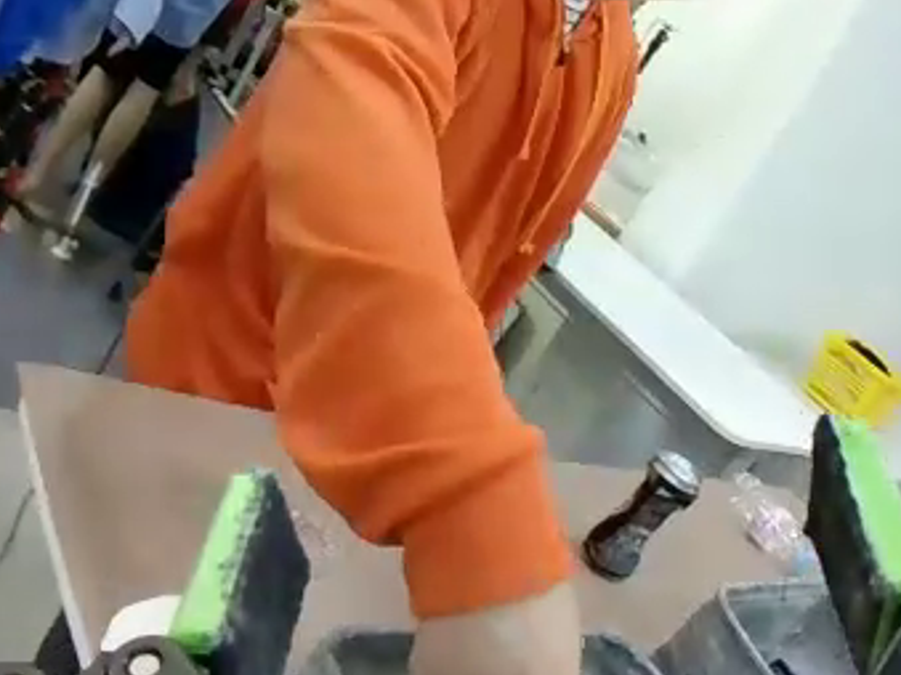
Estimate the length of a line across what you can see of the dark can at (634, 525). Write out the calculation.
Physical size ~ 13.8 cm
Edges: (595, 572), (689, 462)
Size in pixels = sqrt((689 - 595)**2 + (572 - 462)**2) = 145 px
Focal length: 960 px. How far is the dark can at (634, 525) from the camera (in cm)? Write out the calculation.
Distance = focal length * physical size / size in pixels = 960 * 13.8 / 145 = 91.4 cm
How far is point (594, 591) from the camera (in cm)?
84.4
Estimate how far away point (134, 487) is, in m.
0.615
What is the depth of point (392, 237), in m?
0.507
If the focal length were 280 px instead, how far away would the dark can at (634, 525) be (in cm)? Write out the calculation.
Distance = focal length * physical size / size in pixels = 280 * 13.8 / 145 = 26.6 cm
